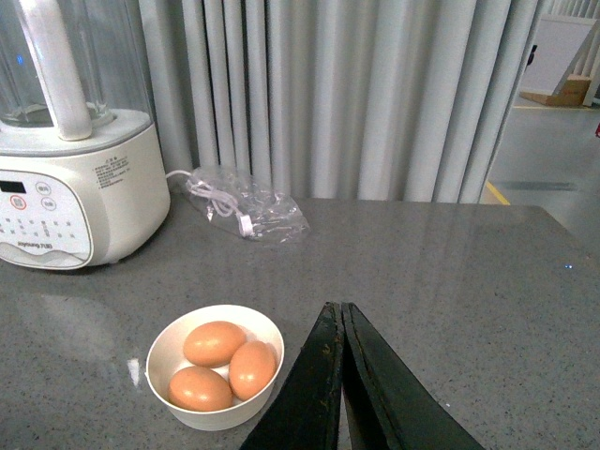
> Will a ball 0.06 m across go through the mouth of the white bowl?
Yes.
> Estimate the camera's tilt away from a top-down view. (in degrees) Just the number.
61
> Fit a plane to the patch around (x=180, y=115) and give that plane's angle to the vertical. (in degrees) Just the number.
5
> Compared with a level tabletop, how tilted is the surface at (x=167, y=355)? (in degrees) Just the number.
66
